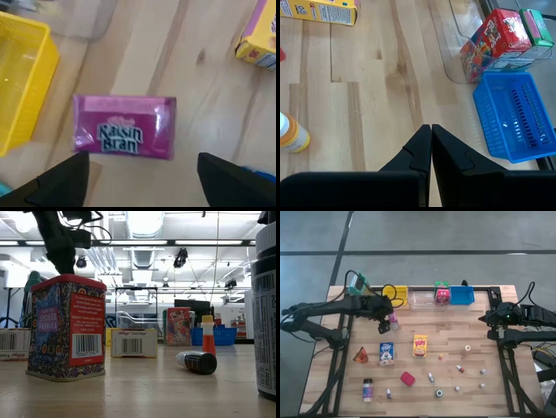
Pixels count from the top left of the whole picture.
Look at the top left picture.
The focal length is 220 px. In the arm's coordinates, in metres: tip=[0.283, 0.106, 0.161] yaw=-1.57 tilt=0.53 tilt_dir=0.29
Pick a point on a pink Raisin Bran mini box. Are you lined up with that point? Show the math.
Pink Raisin Bran mini box: at (125, 127)
Spot straight below the gripper: (148, 159)
Offset right in the image ≈ -0.014 m
Offset up in the image ≈ 0.021 m
Image right, in the arm's axes = (cos(yaw), sin(yaw)) = (cos(-1.57), sin(-1.57)) = (0.001, -1.000)
Image up, in the arm's axes = (-sin(yaw), cos(yaw)) = (1.000, 0.001)
Move = offset right × image right + offset up × image up = -0.014 × (0.001, -1.000) + 0.021 × (1.000, 0.001) = (0.021, 0.014) m
Goal = tip + move = (0.283, 0.106) + (0.021, 0.014) = (0.304, 0.120) m
Distance to move = √(0.021² + 0.014²) = 0.025 m
Lined up (within 0.02 m)? 0.025 ≥ 0.02, so no
